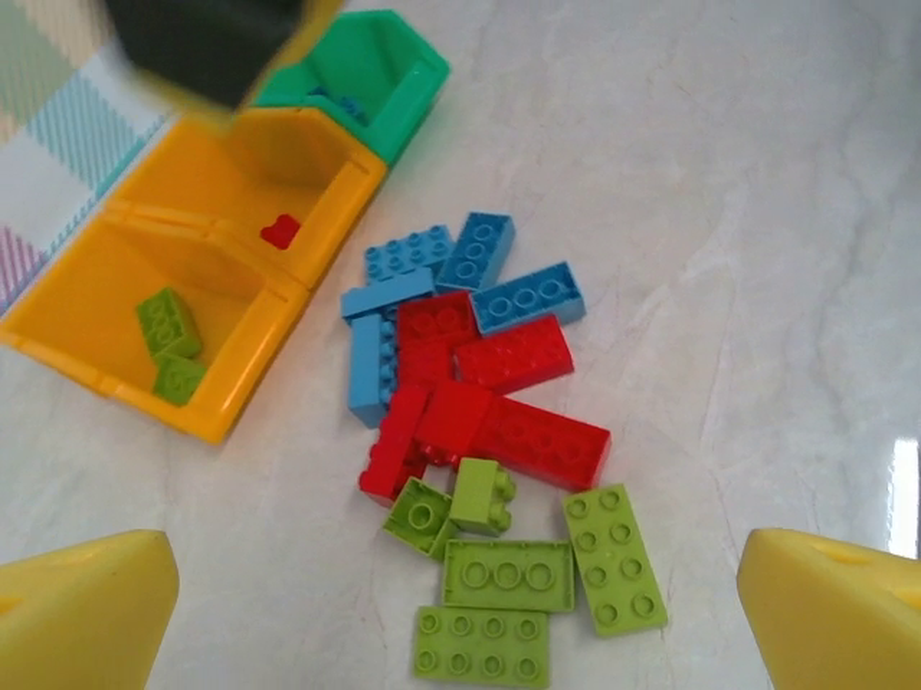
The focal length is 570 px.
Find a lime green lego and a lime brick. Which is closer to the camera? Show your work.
Lime green lego: at (622, 590), depth ≈ 25.0 cm
Lime brick: at (484, 488), depth ≈ 28.0 cm
Depths: 25.0 < 28.0
Closer: lime green lego
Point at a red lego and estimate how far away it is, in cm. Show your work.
Location: (525, 355)
Endpoints: (461, 378), (564, 342)
Size in the image = √((564 − 461)² + (378 − 342)²) = 109 px
Actual size ≈ 6.3 cm
Distance = focal length × actual size / size in the image = 570 × 6.3 / 109 = 32.9 cm
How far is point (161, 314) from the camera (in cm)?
42.9
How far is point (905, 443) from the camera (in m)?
0.265
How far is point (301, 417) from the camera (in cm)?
37.2
